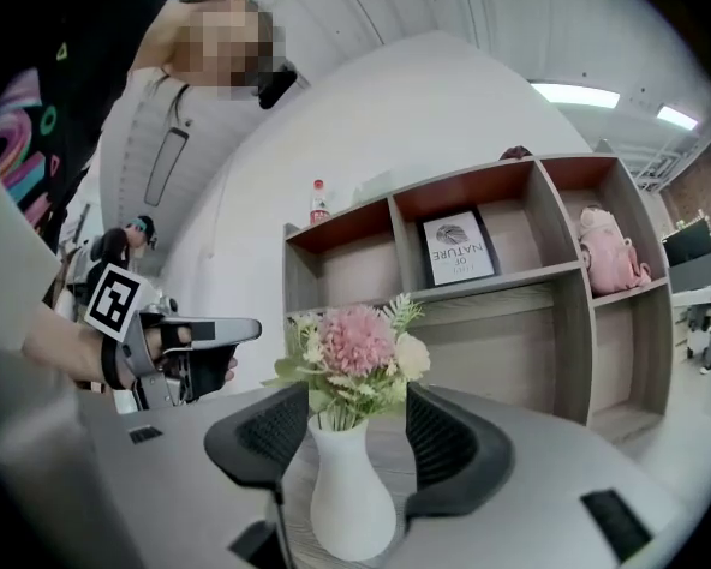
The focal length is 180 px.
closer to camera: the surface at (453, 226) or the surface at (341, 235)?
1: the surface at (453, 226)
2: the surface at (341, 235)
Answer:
1
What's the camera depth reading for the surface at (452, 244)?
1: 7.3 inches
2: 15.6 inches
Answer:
2
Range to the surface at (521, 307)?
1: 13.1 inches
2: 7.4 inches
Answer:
1
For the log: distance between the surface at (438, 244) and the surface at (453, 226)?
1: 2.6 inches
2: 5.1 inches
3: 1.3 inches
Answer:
1
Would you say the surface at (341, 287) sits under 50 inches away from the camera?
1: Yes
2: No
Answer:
1
